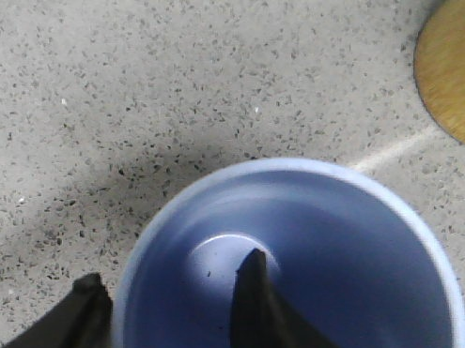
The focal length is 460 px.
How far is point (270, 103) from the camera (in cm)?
21.4
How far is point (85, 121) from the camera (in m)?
0.213
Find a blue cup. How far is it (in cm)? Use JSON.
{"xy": [358, 263], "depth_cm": 13.1}
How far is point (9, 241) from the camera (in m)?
0.207
